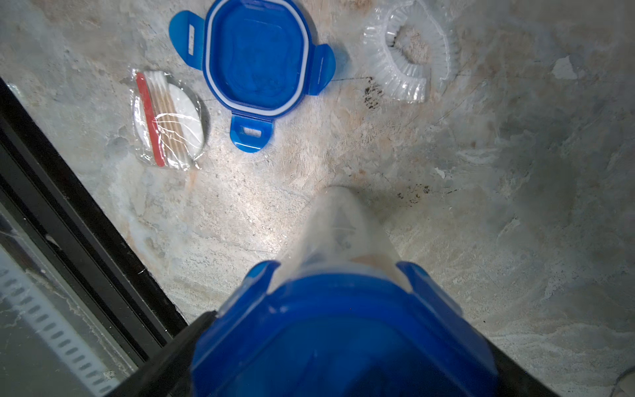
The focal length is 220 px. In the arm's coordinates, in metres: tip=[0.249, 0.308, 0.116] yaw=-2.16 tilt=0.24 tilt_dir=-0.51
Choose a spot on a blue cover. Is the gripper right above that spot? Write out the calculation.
Blue cover: at (256, 55)
Where the gripper would land: (327, 225)
Error right in the picture ≈ -0.057 m
Error up in the picture ≈ 0.132 m
Picture right, in the arm's axes = (cos(yaw), sin(yaw)) = (cos(-2.16), sin(-2.16)) = (-0.556, -0.831)
Picture up, in the arm's axes = (-sin(yaw), cos(yaw)) = (0.831, -0.556)
Move = error right * picture right + error up * picture up = -0.057 * (-0.556, -0.831) + 0.132 * (0.831, -0.556) = (0.141, -0.026) m
Goal = tip + move = (0.249, 0.308) + (0.141, -0.026) = (0.390, 0.282) m
Distance to move = sqrt(0.141^2 + (-0.026)^2) = 0.143 m
Lined up (within 0.02 m)? 0.143 >= 0.02, so no
